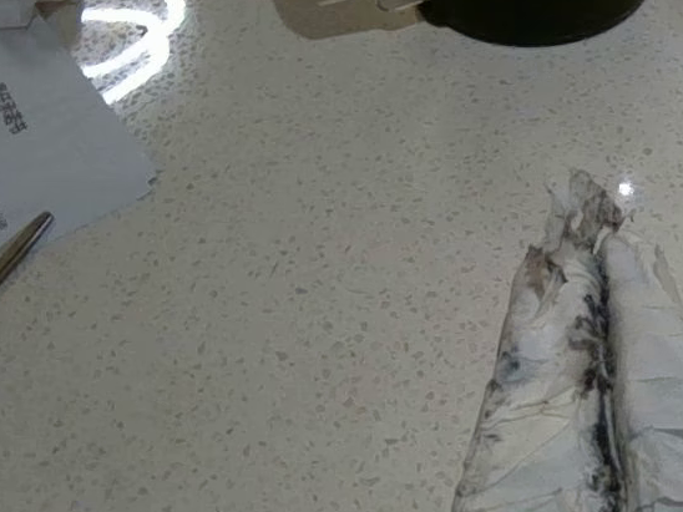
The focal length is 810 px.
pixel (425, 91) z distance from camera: 44.4 centimeters
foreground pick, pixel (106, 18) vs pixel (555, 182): Pixel (555, 182)
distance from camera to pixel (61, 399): 36.9 centimeters
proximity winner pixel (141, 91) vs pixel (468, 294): Pixel (468, 294)
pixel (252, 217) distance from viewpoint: 41.1 centimeters
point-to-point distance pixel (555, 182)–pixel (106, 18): 31.6 centimeters
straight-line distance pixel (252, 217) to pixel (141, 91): 13.1 centimeters
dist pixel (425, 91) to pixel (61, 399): 23.1 centimeters
